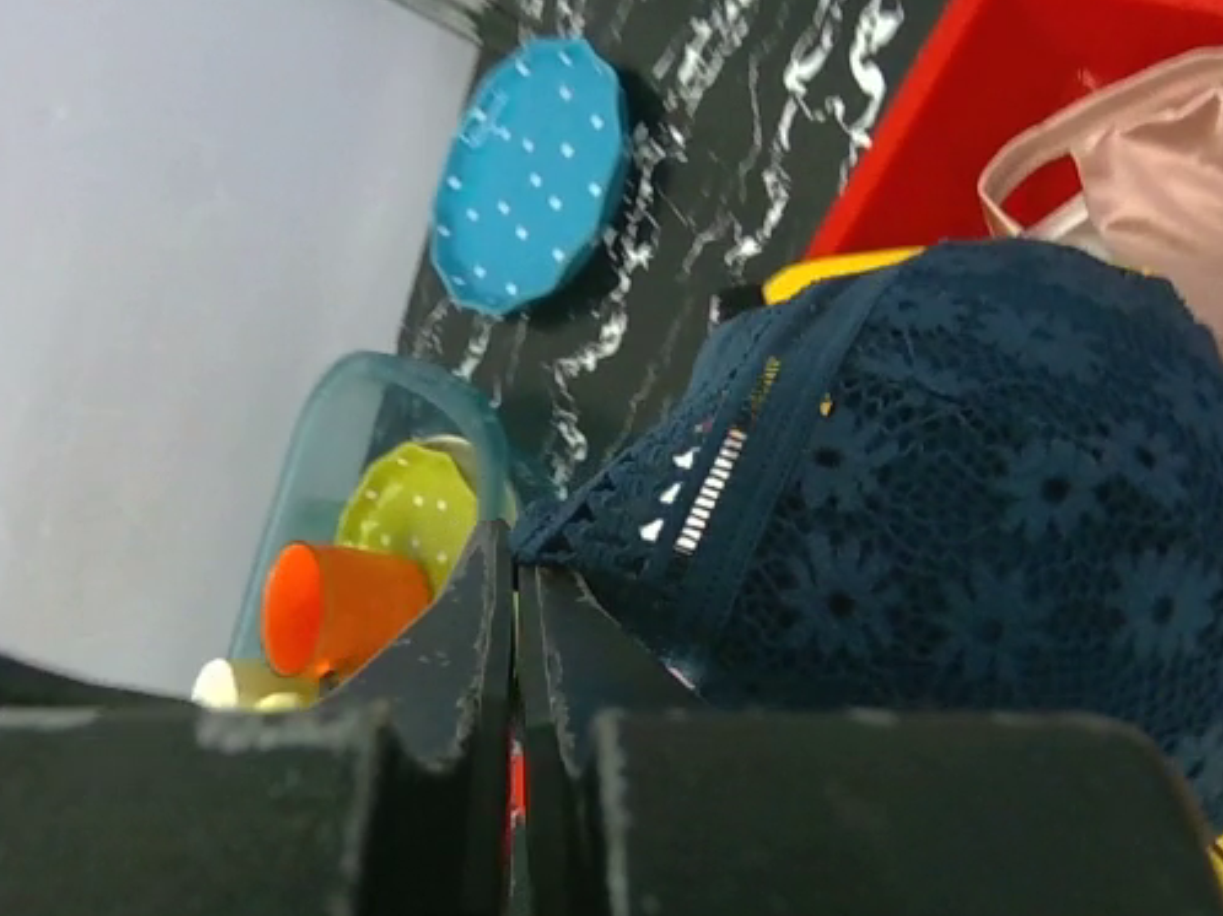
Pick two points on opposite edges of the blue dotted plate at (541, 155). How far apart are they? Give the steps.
Actual size ~ 19.4 cm
Opposite edges: (489, 312), (580, 39)
Apparent size = sqrt((580 - 489)**2 + (312 - 39)**2) = 288 px
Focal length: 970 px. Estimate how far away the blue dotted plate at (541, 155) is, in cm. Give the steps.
Depth = focal length * actual size / apparent size = 970 * 19.4 / 288 = 65.3 cm
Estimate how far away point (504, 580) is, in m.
0.114
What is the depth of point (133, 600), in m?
0.770
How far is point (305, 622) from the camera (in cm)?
62.1
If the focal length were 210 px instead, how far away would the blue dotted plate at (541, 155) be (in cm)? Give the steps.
Depth = focal length * actual size / apparent size = 210 * 19.4 / 288 = 14.1 cm
